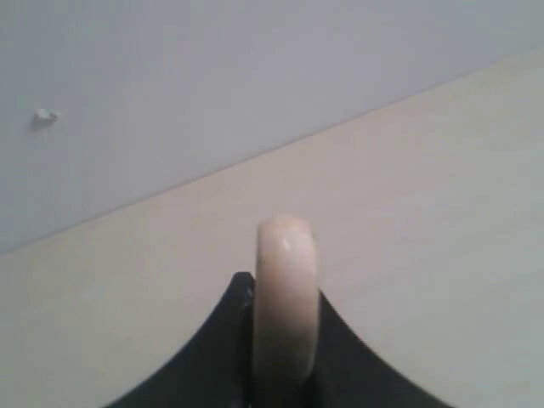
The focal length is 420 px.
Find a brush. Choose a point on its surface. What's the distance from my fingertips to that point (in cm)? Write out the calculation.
Where the fingertips would meet: at (268, 298), depth: about 12.0 cm
Brush: at (287, 251), depth: about 8.0 cm
Ahead = object depth - fingertip depth = 8.0 - 12.0 = -4.0 cm
Right of the fingertips: about 0.4 cm
Down from the fingertips: about -2.0 cm
Distance = sqrt(ahead^2 + right^2 + down^2) = sqrt((-4.0)^2 + 0.4^2 + (-2.0)^2) = 4.5 cm
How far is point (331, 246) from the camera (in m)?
0.346
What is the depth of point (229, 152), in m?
0.479
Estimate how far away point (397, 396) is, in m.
0.064
